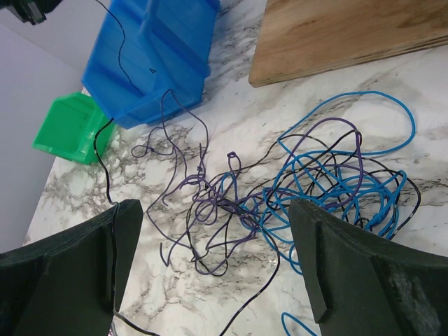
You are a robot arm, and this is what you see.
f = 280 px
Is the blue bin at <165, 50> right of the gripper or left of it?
Left
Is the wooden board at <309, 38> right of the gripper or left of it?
Right
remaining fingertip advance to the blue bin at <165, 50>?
24.2 centimeters
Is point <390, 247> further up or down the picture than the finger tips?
Down
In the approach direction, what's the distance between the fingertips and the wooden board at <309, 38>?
20.4 centimeters
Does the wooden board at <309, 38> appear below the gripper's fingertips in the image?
No
